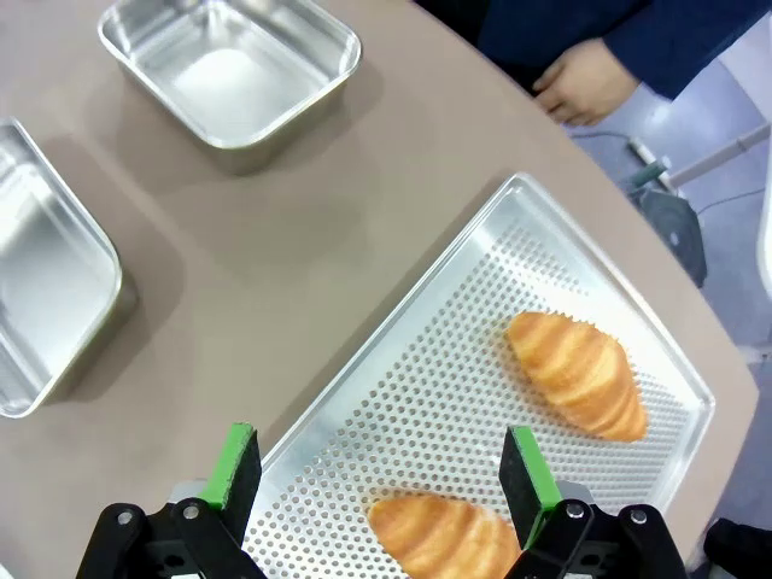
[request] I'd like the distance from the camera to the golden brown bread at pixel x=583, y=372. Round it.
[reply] About 27 centimetres.
